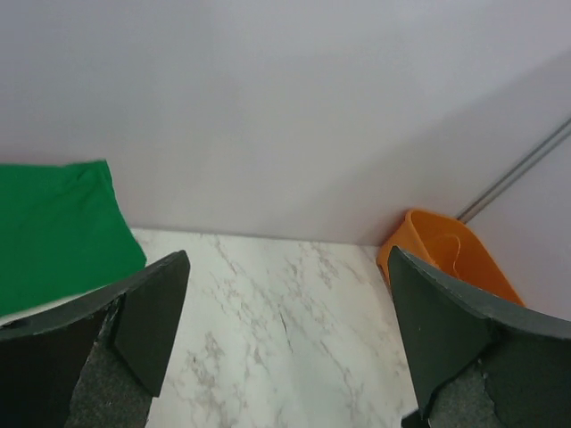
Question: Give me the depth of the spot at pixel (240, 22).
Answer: Estimated at 452 mm.

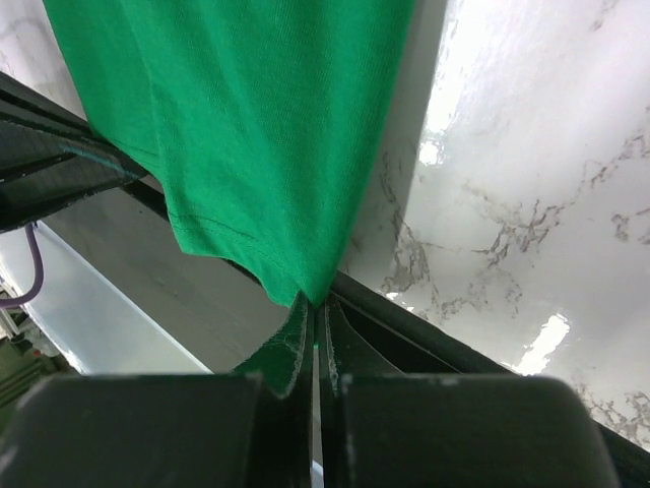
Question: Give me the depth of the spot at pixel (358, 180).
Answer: Estimated at 116 mm.

